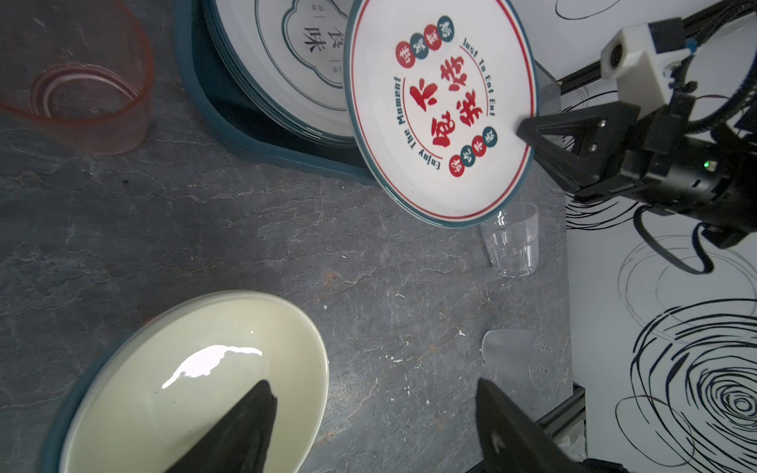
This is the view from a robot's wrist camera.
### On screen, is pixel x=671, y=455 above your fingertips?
No.

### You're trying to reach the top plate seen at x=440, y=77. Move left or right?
Right.

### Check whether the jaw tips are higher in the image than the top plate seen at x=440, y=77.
No.

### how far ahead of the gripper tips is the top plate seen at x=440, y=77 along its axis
195mm.

